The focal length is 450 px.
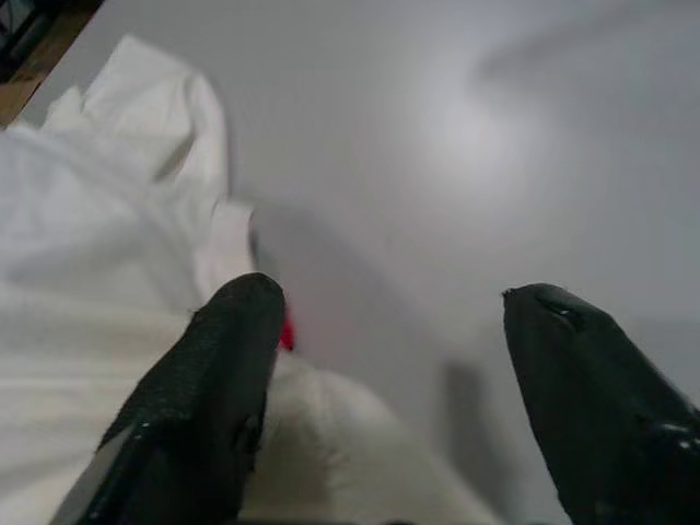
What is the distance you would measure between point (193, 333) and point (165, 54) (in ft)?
1.113

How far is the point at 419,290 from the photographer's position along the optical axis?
16.1 cm

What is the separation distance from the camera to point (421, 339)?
0.149 meters

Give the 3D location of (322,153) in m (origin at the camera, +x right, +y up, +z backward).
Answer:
(-0.015, 0.053, -0.216)

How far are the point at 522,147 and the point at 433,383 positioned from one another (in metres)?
0.095

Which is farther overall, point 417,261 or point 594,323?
point 417,261

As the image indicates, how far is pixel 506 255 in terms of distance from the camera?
15.1 cm

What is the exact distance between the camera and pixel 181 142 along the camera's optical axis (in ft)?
0.853

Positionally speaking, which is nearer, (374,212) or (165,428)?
(165,428)

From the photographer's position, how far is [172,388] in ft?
0.201

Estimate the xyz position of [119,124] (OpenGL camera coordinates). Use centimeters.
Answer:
(-15.8, 9.4, -29.8)

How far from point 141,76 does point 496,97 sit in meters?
0.281

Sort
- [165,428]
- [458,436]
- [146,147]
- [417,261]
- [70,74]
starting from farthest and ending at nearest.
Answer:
[70,74] → [146,147] → [417,261] → [458,436] → [165,428]

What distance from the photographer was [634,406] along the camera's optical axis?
60mm

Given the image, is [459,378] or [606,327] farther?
[459,378]

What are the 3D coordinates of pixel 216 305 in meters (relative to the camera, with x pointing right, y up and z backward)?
(-0.025, -0.008, -0.082)

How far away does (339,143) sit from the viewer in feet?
0.701

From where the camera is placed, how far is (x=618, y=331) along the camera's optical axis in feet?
0.241

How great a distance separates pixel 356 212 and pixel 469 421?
10.0 centimetres

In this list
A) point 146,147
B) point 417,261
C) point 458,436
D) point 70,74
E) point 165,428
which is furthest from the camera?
point 70,74

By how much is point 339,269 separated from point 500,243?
0.064 metres

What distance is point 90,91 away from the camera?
361 mm

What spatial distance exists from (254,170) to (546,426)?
0.639ft
